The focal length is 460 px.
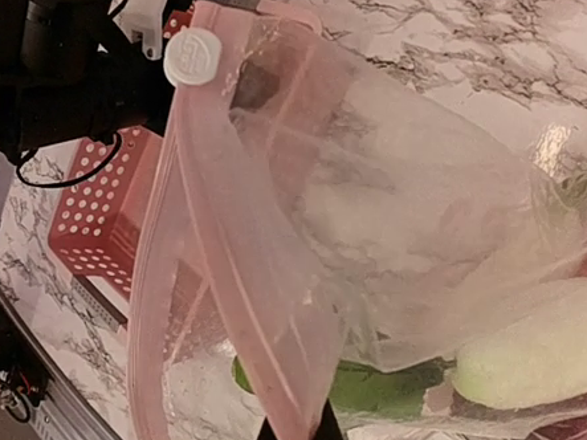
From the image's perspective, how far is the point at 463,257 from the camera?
1.007 ft

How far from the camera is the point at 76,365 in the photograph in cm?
51.4

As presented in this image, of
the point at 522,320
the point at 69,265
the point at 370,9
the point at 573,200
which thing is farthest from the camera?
the point at 69,265

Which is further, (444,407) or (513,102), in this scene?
(513,102)

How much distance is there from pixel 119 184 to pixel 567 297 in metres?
0.429

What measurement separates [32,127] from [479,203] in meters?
0.302

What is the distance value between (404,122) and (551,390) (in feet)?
0.726

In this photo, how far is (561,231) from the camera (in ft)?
0.897

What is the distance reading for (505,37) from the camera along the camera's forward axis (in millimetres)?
311

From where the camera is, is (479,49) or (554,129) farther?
(479,49)

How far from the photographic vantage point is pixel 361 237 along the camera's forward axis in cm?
34.2

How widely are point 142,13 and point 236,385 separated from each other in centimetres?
31.1

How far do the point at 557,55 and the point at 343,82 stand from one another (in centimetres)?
17.5

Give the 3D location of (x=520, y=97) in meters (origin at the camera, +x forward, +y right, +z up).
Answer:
(0.305, 0.170, 0.089)

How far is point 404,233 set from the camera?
330 millimetres

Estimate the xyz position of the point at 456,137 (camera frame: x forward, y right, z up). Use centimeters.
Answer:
(32.6, 12.3, 6.1)

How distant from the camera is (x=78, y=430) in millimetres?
507

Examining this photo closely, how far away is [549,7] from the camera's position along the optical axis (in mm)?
293

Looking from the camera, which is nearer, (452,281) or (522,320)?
(522,320)

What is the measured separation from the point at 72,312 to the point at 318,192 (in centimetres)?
36.7

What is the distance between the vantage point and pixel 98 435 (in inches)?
19.24

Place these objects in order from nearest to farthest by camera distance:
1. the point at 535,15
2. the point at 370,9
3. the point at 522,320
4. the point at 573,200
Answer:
the point at 522,320
the point at 573,200
the point at 535,15
the point at 370,9

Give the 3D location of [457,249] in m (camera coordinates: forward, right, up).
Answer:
(0.310, 0.116, -0.022)
